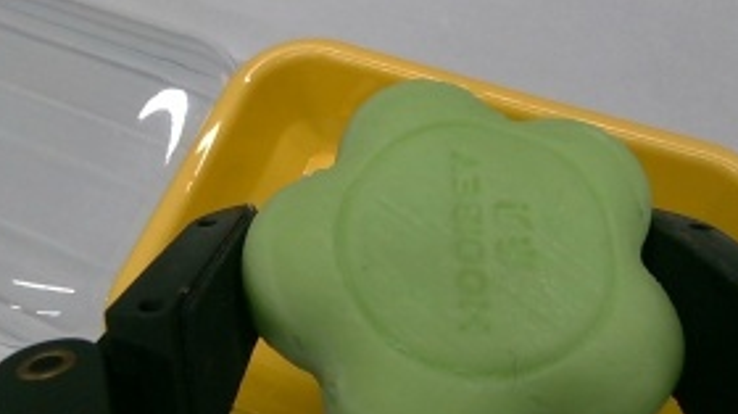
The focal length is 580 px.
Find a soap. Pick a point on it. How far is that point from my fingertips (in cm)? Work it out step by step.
Where the fingertips would meet: at (439, 257), depth ≈ 11.2 cm
Soap: at (452, 286), depth ≈ 7.0 cm
Ahead = object depth - fingertip depth = 7.0 - 11.2 = -4.2 cm
Right of the fingertips ≈ -0.2 cm
Down from the fingertips ≈ 0.1 cm
Distance = √(ahead² + right² + down²) = √((-4.2)² + (-0.2)² + 0.1²) = 4.2 cm
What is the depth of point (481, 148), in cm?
7.7
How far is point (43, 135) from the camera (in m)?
0.175
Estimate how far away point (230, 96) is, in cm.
13.5
